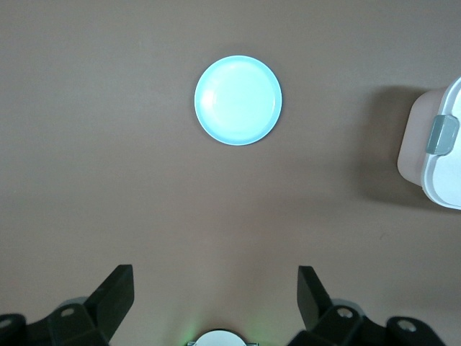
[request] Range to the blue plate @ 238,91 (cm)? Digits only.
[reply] 59.6
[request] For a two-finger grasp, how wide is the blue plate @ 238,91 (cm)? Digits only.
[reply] 18.6
